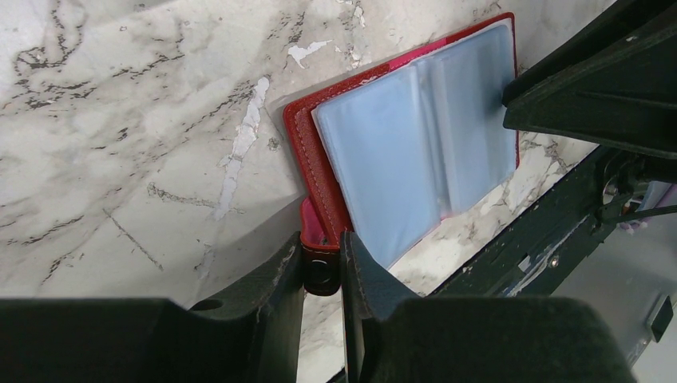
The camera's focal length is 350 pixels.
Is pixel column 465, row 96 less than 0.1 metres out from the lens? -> no
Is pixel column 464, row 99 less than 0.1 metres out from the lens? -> no
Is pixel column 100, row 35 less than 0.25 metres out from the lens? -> yes
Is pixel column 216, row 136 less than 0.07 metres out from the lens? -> no
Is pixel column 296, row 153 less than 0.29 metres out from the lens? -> yes
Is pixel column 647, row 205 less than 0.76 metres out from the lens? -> yes
